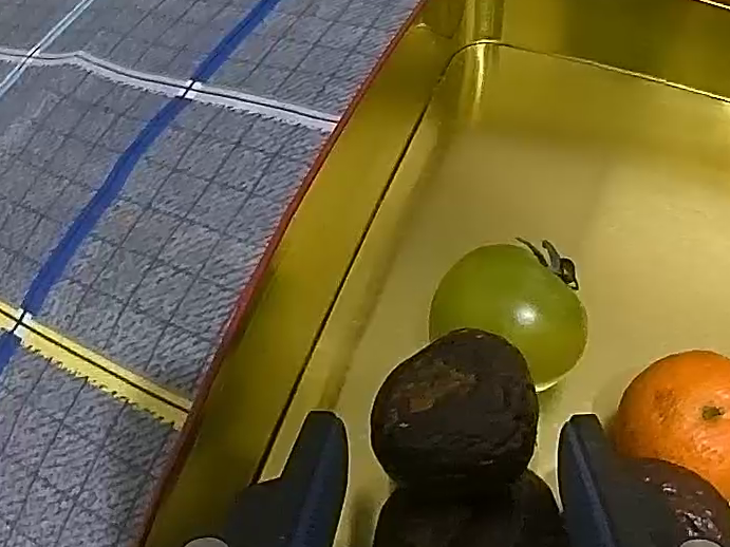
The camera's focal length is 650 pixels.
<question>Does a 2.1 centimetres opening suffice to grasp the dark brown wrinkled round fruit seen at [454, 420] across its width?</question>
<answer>no</answer>
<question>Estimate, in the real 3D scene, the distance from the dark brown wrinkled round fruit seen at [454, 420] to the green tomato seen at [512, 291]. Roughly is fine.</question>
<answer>4 centimetres</answer>
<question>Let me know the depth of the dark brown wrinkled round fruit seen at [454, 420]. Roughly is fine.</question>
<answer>12 centimetres</answer>
